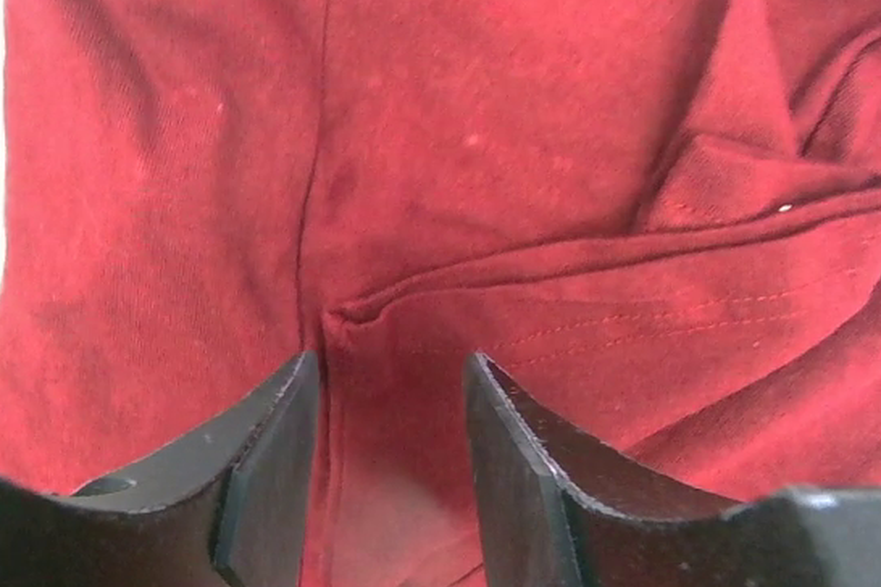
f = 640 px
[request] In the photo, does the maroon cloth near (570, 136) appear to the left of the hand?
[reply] No.
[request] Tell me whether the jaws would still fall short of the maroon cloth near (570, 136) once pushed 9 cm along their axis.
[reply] No.
